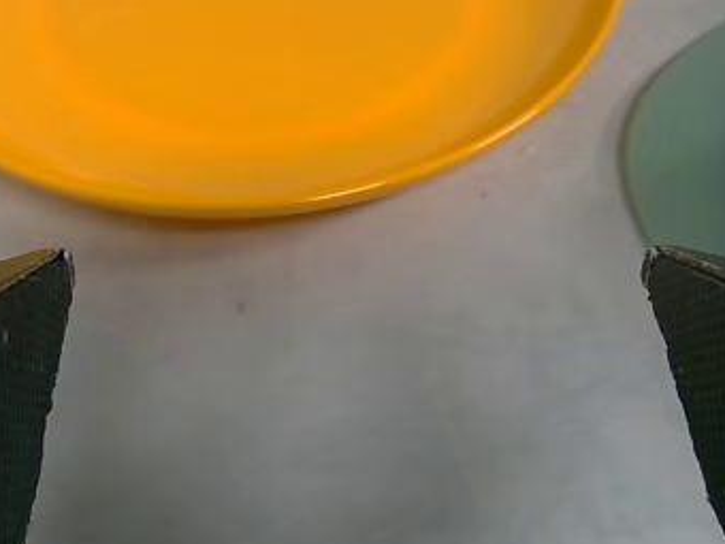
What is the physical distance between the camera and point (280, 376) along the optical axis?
17.1 cm

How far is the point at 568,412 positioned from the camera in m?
0.169

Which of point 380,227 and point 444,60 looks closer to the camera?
point 380,227

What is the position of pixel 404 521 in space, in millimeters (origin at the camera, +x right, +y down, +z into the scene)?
(7, 44, 156)

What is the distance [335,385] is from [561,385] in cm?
4.4

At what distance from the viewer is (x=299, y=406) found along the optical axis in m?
0.167

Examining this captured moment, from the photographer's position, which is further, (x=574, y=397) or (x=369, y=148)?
(x=369, y=148)

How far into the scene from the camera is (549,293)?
184 mm

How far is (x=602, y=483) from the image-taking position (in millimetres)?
162

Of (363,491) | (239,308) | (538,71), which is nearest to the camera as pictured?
(363,491)

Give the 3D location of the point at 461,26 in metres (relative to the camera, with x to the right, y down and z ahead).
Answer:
(0.026, -0.066, 0.225)

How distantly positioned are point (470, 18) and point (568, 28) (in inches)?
1.08

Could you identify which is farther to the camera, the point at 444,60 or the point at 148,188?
the point at 444,60

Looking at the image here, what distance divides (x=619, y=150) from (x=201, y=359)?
4.35 inches

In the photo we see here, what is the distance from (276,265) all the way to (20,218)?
0.208ft

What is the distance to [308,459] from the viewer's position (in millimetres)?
161

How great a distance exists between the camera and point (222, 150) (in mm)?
197

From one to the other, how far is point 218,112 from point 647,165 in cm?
10.3

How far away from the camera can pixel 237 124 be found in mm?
203

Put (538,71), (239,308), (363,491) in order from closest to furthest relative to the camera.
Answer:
(363,491) → (239,308) → (538,71)

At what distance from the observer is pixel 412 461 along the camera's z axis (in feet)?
0.532

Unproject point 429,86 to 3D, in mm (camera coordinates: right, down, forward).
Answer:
(17, -47, 212)
